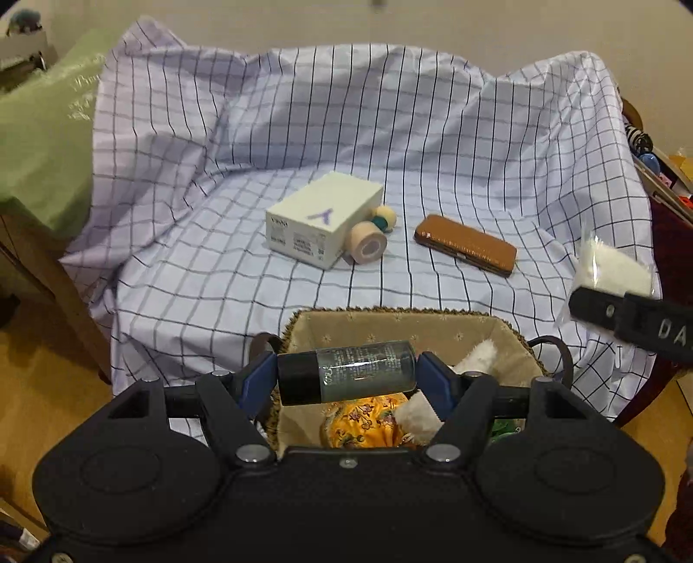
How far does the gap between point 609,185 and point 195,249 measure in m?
0.626

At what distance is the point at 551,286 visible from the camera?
40.3 centimetres

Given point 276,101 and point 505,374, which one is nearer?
point 505,374

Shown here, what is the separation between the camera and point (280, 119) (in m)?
0.529

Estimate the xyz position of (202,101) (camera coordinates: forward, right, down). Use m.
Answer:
(0.495, -0.280, -0.342)

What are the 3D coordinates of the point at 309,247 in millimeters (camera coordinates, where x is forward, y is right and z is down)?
(378, -48, -42)

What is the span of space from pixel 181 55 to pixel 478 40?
0.597 meters

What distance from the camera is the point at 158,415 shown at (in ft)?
0.222

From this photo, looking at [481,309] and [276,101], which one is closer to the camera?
[481,309]

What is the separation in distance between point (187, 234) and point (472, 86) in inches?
22.47

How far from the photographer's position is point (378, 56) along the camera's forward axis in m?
0.500

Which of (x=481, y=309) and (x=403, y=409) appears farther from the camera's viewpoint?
(x=481, y=309)

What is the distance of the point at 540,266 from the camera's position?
437 mm

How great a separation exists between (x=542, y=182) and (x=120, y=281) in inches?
28.78

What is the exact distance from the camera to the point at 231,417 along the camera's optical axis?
0.073 metres

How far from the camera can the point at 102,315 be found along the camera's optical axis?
351 mm

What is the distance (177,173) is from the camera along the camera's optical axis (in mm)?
448
